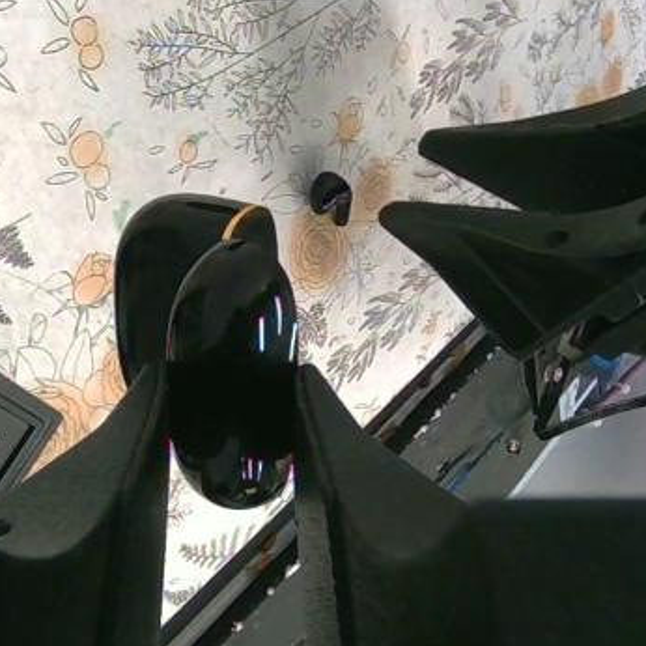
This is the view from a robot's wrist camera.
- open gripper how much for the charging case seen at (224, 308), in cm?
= 2.2
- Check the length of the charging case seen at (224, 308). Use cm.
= 4.7
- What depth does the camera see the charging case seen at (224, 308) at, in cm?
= 13.1
